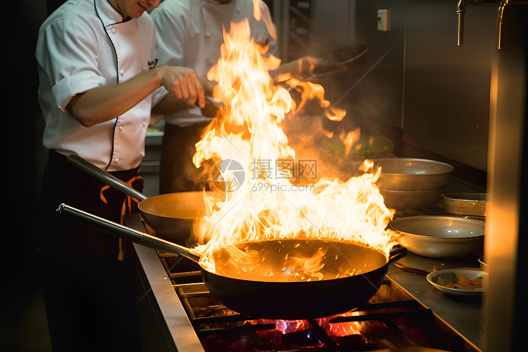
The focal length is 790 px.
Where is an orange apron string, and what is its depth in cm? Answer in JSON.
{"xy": [123, 209], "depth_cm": 244.6}
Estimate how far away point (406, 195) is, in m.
2.187
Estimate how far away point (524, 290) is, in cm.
105.0
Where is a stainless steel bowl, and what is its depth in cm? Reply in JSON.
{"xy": [440, 234], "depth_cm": 193.6}
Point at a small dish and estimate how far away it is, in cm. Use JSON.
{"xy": [458, 289], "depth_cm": 158.6}
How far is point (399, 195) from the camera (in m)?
2.195
